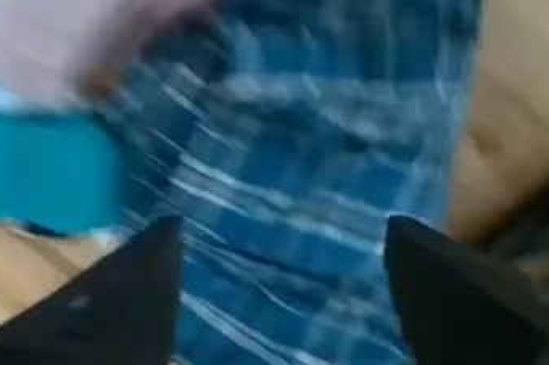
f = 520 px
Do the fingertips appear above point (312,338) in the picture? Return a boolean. true
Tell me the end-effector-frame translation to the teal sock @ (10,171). 15.8 centimeters to the left, 7.2 centimeters down and 20.3 centimeters forward
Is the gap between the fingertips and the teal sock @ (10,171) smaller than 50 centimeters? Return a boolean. true
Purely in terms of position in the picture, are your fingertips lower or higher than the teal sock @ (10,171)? lower
